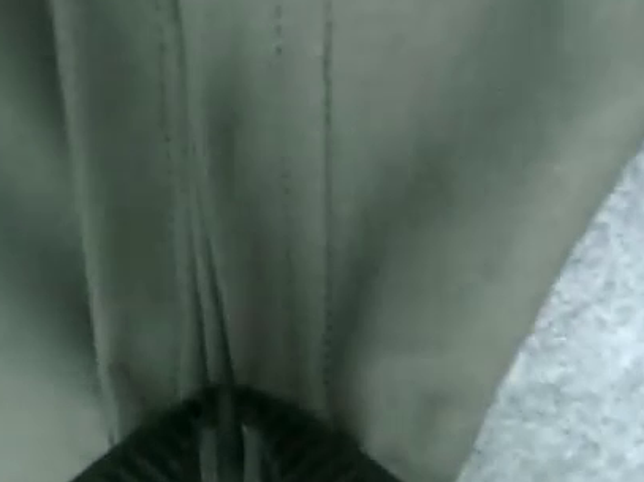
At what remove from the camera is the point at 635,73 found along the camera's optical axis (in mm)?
105

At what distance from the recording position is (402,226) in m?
0.112

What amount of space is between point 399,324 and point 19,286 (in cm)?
6.2

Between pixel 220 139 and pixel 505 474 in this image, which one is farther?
pixel 505 474

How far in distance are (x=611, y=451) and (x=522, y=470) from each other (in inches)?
0.67

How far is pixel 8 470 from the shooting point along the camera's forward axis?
0.124 metres

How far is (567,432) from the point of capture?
5.36 inches

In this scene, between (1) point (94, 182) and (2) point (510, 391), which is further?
(2) point (510, 391)

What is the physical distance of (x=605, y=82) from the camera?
0.345 feet

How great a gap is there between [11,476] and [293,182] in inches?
2.93

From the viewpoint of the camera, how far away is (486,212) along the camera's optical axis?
111mm

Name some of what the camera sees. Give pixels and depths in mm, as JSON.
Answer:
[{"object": "dark green shirt", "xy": [409, 143], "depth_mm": 109}]

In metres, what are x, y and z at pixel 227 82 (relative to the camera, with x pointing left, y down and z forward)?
(0.014, -0.023, 0.104)

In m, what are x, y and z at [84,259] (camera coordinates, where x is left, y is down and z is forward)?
(0.038, 0.003, 0.112)

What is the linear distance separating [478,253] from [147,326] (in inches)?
2.16

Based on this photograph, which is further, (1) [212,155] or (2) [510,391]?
(2) [510,391]

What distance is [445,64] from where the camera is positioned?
0.105 metres

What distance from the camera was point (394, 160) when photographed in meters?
0.109
